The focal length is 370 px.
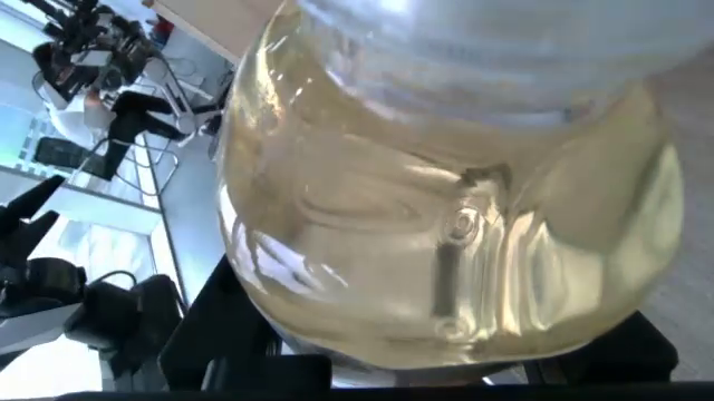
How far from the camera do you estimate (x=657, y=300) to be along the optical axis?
0.276m

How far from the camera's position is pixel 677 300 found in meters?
0.271

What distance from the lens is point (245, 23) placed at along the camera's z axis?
89.2 centimetres

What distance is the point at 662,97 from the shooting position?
323mm

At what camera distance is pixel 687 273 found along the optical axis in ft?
0.895

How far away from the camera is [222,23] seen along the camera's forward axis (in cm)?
86.9

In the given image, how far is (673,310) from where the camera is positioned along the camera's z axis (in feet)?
0.888
